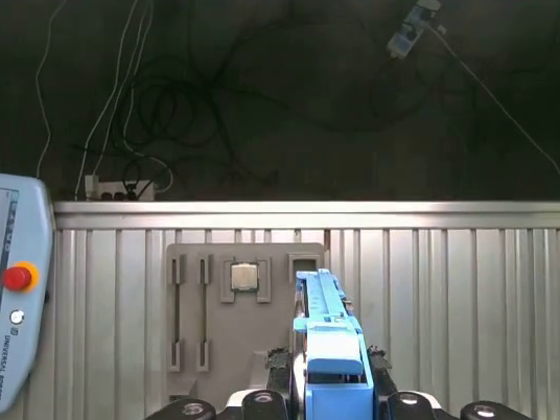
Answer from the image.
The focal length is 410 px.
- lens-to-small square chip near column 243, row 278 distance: 21.1 in
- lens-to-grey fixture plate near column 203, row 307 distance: 21.4 in
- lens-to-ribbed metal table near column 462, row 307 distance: 21.6 in
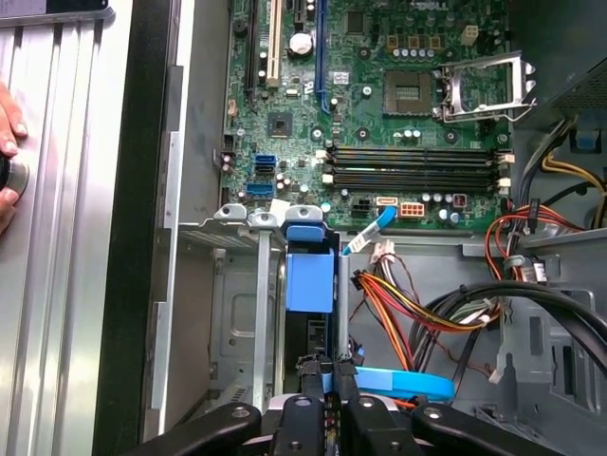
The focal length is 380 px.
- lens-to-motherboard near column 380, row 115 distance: 13.0 in
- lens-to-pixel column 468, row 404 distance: 12.2 in
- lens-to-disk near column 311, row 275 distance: 6.8 in
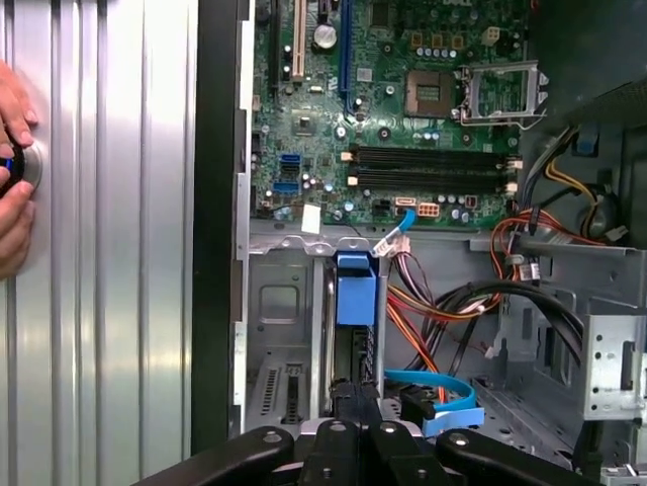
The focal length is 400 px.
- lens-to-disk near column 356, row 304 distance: 8.7 in
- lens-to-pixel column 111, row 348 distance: 14.5 in
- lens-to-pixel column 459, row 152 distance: 13.9 in
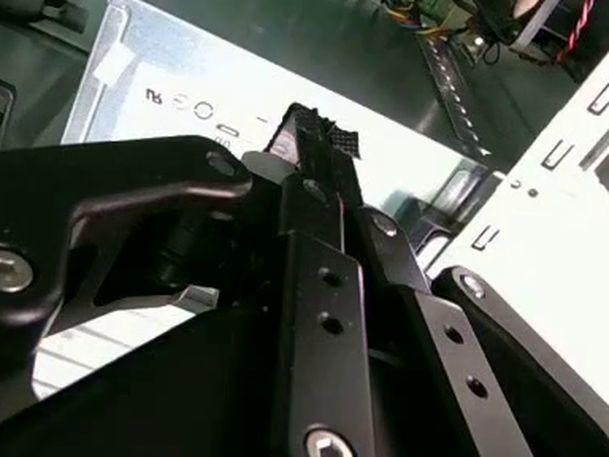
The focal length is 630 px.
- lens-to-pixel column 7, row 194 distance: 3.1 in
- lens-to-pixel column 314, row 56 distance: 8.9 in
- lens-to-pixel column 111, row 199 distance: 3.5 in
